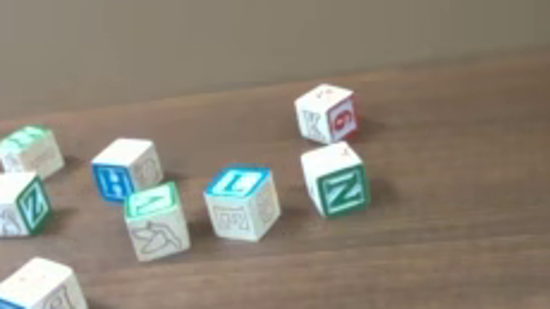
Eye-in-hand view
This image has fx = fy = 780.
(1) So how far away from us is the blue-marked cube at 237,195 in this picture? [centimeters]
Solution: 43.7 centimeters.
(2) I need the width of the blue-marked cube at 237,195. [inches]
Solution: 1.5 inches.
